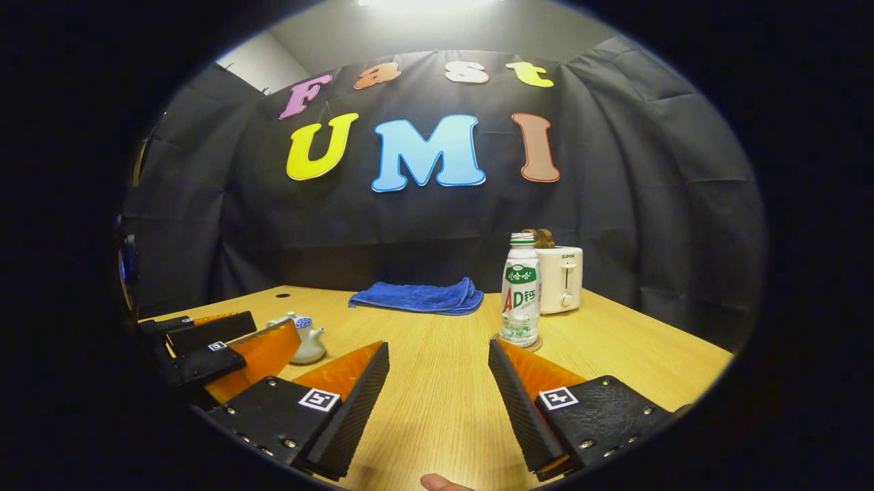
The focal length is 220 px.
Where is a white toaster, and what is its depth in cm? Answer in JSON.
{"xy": [562, 278], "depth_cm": 40.4}
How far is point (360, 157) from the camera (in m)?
0.63
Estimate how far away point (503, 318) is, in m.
0.32
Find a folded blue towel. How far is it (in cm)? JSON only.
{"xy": [417, 299], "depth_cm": 53.3}
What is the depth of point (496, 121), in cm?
61.5
